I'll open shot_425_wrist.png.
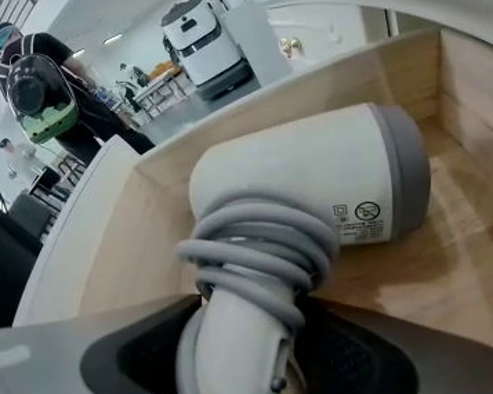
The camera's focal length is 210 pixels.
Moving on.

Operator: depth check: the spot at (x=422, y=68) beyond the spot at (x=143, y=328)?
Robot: Yes.
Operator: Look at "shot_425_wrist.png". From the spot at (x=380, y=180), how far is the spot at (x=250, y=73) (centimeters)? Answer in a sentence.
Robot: A string stretched from the spot at (x=380, y=180) to the spot at (x=250, y=73) would measure 255 cm.
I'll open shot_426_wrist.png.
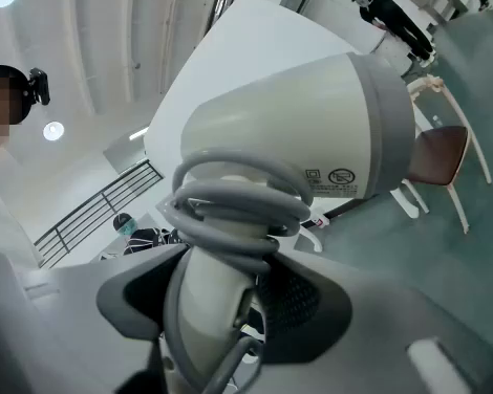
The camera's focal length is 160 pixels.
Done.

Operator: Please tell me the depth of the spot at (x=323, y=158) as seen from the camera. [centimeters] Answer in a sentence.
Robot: From where the picture was taken, the spot at (x=323, y=158) is about 8 cm away.
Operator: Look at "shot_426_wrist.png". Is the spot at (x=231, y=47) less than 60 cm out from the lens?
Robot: No.
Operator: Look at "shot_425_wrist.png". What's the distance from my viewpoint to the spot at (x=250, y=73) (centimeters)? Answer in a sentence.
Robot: Relative to the camera, the spot at (x=250, y=73) sits at a depth of 222 cm.
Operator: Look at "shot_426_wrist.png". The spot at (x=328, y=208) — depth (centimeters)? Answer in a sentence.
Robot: The distance from the camera to the spot at (x=328, y=208) is 185 cm.
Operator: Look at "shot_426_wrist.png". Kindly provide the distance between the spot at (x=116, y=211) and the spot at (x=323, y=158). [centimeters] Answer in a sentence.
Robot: As the crow flies, the spot at (x=116, y=211) to the spot at (x=323, y=158) is 470 cm.
